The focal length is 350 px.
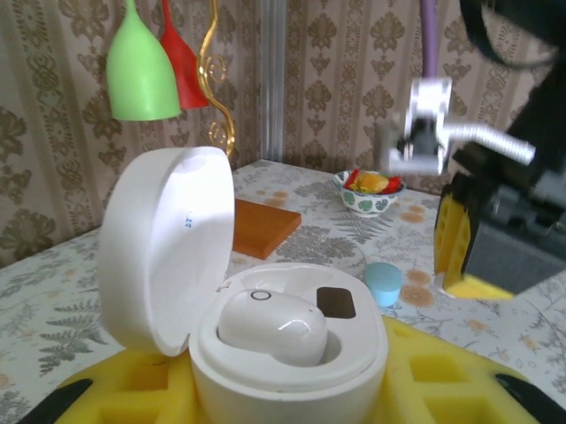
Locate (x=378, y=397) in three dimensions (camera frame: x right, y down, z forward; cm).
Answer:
(1.6, 3.3, 6.1)

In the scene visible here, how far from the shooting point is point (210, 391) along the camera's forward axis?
0.06m

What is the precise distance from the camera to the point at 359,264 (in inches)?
17.83

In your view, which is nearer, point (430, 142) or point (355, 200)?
point (430, 142)

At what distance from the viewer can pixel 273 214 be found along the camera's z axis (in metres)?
0.54

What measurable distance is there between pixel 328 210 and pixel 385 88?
12.22 inches

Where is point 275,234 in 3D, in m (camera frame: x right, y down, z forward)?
(-0.015, 0.031, 0.485)

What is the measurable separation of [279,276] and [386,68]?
71.9cm

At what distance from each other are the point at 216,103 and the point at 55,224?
28.5 cm

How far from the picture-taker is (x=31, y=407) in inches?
10.29

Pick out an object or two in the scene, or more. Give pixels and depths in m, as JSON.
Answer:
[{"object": "open white charging case", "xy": [287, 396], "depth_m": 0.052}]

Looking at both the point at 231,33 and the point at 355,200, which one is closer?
the point at 355,200

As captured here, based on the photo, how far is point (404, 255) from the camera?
47.7 cm

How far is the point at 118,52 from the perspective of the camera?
390 millimetres

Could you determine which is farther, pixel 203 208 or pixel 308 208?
pixel 308 208

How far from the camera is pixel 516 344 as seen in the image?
1.093ft

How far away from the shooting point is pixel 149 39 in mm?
397

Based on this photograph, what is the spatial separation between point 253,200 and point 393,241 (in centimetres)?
26.1
